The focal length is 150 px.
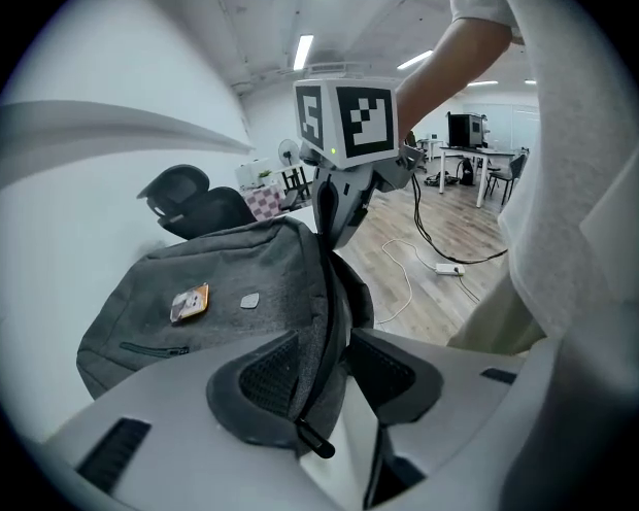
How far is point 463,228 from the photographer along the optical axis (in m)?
1.289

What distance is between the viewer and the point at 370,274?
1.174 meters

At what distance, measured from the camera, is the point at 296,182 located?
3.181m

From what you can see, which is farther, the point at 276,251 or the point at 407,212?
the point at 407,212

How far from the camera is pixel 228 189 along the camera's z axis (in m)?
0.473

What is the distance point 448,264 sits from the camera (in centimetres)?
99.8

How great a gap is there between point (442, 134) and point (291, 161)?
4911 millimetres

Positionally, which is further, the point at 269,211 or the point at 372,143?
the point at 269,211

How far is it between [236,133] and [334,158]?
309.6 cm

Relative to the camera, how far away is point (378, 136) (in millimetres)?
99

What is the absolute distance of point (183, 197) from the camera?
45.4cm

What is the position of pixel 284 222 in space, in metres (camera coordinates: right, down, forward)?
(-0.049, -0.048, 0.216)

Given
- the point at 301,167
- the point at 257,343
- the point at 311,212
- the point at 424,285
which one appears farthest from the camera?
the point at 301,167

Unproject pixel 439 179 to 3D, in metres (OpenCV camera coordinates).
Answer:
(2.323, -1.476, 2.384)

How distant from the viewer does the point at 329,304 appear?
119mm

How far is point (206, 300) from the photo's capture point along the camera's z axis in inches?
6.30

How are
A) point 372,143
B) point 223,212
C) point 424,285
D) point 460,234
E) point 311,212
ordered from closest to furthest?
point 372,143 < point 311,212 < point 223,212 < point 424,285 < point 460,234

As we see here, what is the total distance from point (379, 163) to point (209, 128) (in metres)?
1.920

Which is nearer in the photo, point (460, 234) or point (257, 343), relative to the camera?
point (257, 343)

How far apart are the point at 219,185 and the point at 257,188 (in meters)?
0.434

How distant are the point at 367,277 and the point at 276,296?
110.0cm

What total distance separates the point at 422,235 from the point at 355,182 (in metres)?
1.594

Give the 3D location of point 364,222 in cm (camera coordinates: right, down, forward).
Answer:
(56.7, -42.6, 190.2)
